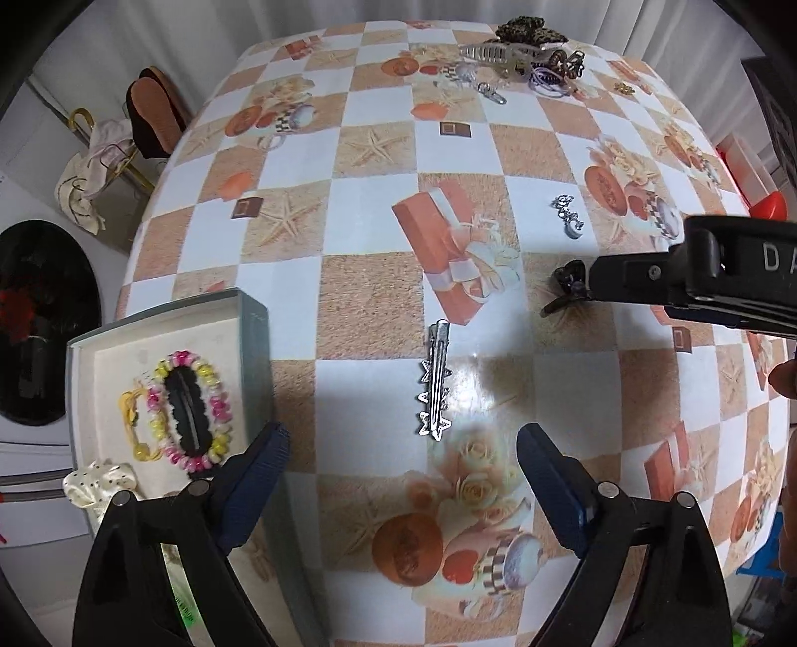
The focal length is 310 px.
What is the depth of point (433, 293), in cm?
17.9
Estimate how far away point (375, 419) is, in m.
0.166
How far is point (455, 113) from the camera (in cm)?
21.3
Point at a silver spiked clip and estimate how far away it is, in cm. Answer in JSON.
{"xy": [436, 369], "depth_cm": 16.7}
